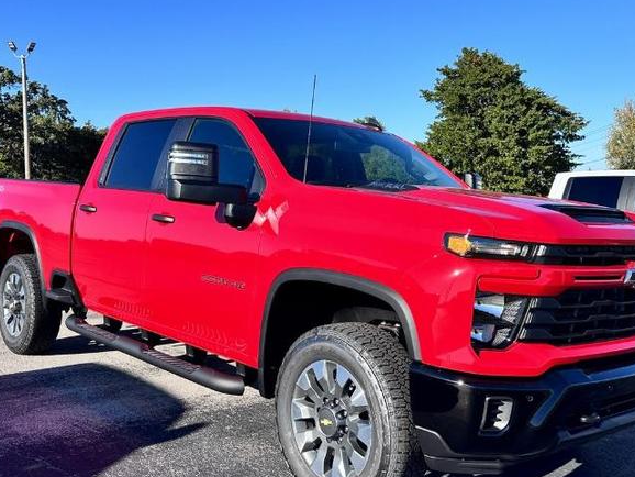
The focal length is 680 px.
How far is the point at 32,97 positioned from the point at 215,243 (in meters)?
45.7

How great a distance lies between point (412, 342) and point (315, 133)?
1703 millimetres

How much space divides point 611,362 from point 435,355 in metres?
0.88

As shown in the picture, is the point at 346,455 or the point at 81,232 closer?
the point at 346,455

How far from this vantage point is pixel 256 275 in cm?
346

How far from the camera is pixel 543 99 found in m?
47.4

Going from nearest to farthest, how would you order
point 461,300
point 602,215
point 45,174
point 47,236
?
point 461,300 < point 602,215 < point 47,236 < point 45,174

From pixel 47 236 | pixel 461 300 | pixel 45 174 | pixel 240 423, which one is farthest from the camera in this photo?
pixel 45 174

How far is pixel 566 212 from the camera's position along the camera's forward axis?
121 inches

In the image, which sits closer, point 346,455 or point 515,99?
point 346,455

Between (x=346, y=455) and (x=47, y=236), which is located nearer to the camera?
(x=346, y=455)

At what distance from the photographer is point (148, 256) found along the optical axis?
421 centimetres

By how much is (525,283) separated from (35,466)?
2.69m

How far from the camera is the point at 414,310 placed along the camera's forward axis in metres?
2.79

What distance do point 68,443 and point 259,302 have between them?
1.50m

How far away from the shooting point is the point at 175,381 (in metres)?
5.31

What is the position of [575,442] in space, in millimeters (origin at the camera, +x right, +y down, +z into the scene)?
(1048, 829, 2745)

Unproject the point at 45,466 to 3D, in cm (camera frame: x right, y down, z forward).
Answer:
(-141, 118, 368)

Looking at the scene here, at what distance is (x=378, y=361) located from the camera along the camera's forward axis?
2.90m

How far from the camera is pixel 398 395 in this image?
9.32ft

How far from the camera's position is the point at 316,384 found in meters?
3.20

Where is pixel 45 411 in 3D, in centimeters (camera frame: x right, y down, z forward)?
(-175, 112, 458)

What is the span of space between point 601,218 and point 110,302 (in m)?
3.21
